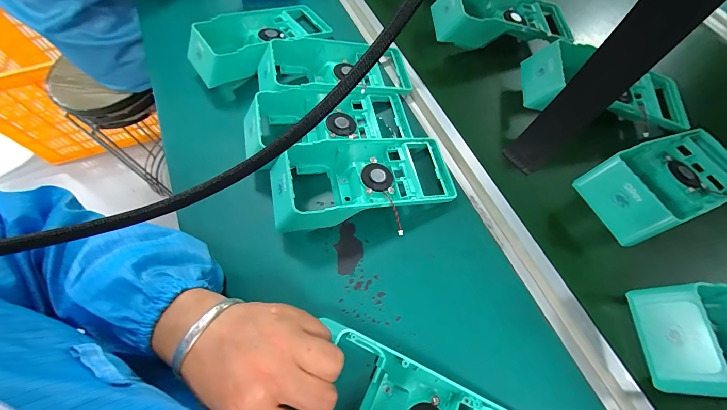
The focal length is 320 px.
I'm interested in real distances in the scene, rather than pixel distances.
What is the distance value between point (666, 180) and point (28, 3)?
1.046 meters

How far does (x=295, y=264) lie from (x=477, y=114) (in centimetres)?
29.3

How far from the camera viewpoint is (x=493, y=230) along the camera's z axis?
0.335 m

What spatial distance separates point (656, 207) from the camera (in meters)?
0.287

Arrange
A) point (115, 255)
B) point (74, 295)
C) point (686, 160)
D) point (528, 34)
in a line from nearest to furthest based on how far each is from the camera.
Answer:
point (74, 295), point (115, 255), point (686, 160), point (528, 34)

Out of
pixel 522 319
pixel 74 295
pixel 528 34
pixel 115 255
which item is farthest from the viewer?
pixel 528 34

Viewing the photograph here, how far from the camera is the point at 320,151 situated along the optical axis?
343 millimetres

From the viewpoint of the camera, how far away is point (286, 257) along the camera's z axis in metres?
0.335

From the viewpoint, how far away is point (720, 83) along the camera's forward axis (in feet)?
1.449

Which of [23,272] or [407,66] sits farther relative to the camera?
[407,66]

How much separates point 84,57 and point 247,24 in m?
0.501

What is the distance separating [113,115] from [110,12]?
0.287 metres

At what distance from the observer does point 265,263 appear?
33.3 centimetres

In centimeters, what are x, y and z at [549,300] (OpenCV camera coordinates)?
(17.4, 9.0, 30.2)

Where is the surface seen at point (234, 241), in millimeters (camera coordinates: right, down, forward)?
(-139, 39, 347)

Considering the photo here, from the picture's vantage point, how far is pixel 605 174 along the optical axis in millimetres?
310

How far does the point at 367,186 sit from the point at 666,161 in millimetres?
317

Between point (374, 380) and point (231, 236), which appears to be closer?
point (374, 380)

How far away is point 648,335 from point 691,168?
0.196 meters

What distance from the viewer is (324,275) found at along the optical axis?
12.69 inches

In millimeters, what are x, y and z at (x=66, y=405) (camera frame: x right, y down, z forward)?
(-147, 99, 159)

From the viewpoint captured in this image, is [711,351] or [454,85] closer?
[711,351]

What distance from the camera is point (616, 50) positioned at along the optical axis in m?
0.157
